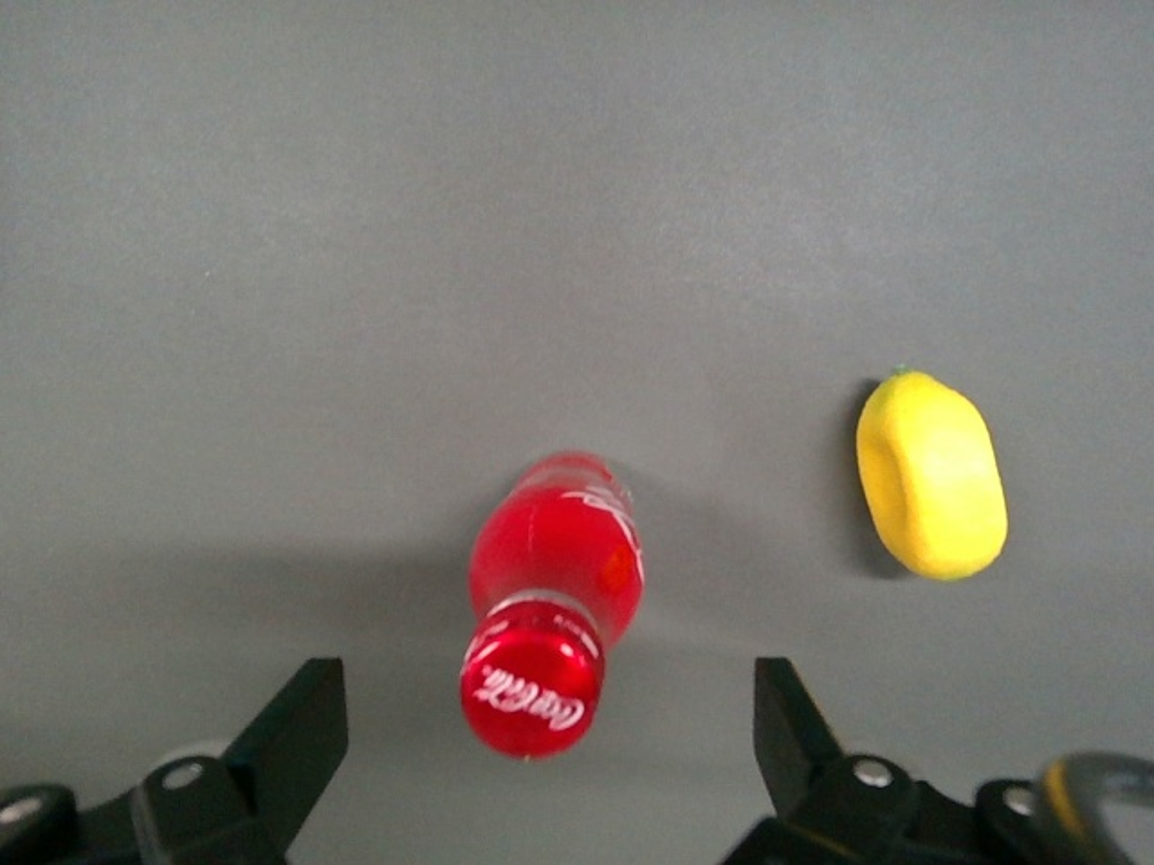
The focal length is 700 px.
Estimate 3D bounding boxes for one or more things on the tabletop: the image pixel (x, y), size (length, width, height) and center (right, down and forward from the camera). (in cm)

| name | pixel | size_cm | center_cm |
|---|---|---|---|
| red coca-cola bottle | [556, 575] | [4.2, 3.8, 19.9] | [-0.5, 2.9, 21.5] |
| yellow mango | [925, 456] | [8.3, 4.3, 4.6] | [14.4, 1.6, 29.0] |

